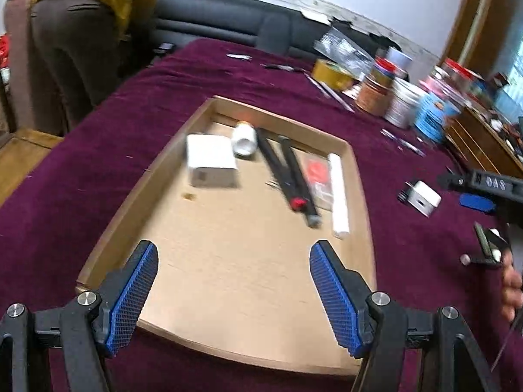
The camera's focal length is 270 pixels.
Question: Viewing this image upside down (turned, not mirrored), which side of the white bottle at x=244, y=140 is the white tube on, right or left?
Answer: left

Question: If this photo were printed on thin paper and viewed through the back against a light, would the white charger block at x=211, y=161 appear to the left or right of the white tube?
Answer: right

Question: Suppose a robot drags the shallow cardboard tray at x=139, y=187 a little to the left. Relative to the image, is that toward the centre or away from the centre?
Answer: away from the centre

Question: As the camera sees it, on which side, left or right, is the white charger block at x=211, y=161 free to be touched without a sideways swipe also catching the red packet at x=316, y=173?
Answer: left

